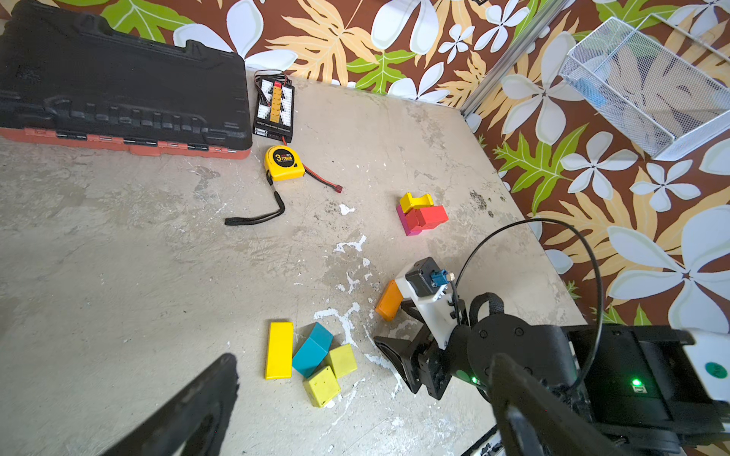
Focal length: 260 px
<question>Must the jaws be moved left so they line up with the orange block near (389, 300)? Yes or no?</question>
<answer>no</answer>
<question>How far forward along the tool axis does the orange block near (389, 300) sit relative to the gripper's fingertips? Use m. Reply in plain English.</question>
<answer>Measured along the approach axis, the fingertips are short of the orange block near (389, 300) by 0.244 meters.</answer>
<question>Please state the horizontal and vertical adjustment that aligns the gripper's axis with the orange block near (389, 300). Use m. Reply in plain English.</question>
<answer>In gripper coordinates, pointing the fingers straight at the orange block near (389, 300) calls for a shift of 0.043 meters right and 0.188 meters down.</answer>
